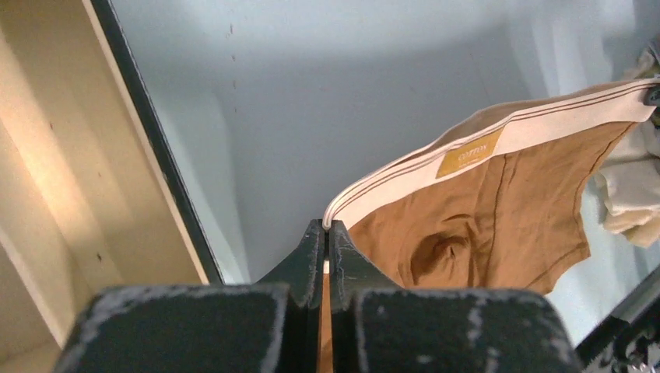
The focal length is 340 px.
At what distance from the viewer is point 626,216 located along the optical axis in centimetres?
35.6

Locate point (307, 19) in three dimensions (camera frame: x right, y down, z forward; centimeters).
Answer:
(-1.6, -10.6, 21.2)

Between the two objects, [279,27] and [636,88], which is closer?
[279,27]

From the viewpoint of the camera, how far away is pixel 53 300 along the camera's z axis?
5.43 inches

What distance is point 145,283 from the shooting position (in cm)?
18.4

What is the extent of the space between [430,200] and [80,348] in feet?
0.810

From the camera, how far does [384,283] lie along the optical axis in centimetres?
8.2

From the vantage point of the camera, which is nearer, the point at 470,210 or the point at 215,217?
the point at 215,217

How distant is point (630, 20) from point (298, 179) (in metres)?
0.406

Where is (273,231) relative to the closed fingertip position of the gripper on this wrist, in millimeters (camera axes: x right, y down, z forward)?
(-37, 10, 68)

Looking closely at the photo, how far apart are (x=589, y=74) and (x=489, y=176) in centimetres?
17.9

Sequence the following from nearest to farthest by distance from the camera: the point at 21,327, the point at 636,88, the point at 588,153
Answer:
the point at 21,327
the point at 636,88
the point at 588,153

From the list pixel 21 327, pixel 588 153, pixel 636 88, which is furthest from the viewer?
pixel 588 153

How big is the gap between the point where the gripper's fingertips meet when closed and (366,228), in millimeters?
86

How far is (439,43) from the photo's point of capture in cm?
25.6

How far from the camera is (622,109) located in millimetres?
259

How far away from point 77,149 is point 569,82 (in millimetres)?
403

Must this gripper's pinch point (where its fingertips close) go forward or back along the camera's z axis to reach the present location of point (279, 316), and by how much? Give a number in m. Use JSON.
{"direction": "back", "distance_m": 0.115}

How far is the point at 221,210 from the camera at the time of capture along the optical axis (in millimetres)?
202

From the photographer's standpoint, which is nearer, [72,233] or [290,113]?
[72,233]

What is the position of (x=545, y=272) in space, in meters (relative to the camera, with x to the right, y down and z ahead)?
(0.210, 0.084, 0.327)

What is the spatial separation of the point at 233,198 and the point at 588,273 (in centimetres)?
39.9

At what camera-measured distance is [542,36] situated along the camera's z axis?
303 mm

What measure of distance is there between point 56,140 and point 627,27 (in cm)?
51.2

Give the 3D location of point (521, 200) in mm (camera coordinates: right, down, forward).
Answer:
(171, 13, 301)

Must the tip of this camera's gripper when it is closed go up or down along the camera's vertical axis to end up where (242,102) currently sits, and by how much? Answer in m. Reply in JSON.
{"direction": "up", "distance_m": 0.070}

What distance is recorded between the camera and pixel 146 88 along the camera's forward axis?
179 millimetres
